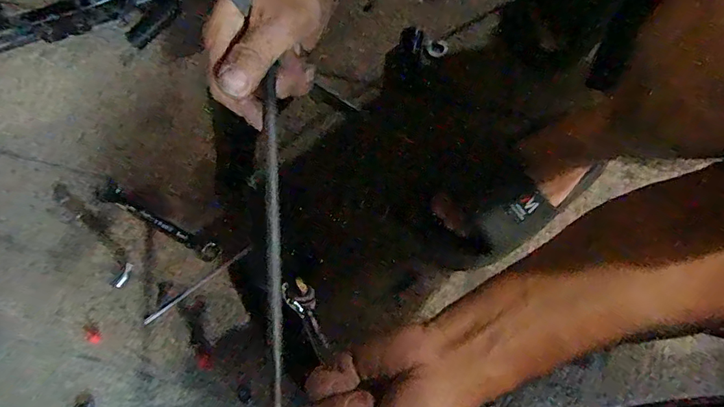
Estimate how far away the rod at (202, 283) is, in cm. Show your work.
Opposite edges: (143, 323), (250, 247)
True size parallel to the image plane ≈ 15.0 cm
Size in pixels = sqrt((250 - 143)^2 + (323 - 247)^2) = 131 px
Focal length ≈ 470 px
Distance from the camera = focal length * true size / size in pixels = 470 * 15.0 / 131 = 53.8 cm
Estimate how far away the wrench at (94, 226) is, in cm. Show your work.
Opposite edges: (58, 182), (126, 284)
True size parallel to the image plane ≈ 14.5 cm
Size in pixels = sqrt((126 - 58)^2 + (284 - 182)^2) = 123 px
Distance from the camera = focal length * true size / size in pixels = 470 * 14.5 / 123 = 55.4 cm
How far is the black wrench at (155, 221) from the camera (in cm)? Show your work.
Opposite edges: (100, 187), (217, 257)
True size parallel to the image plane ≈ 16.2 cm
Size in pixels = sqrt((217 - 100)^2 + (257 - 187)^2) = 136 px
Distance from the camera = focal length * true size / size in pixels = 470 * 16.2 / 136 = 56.0 cm
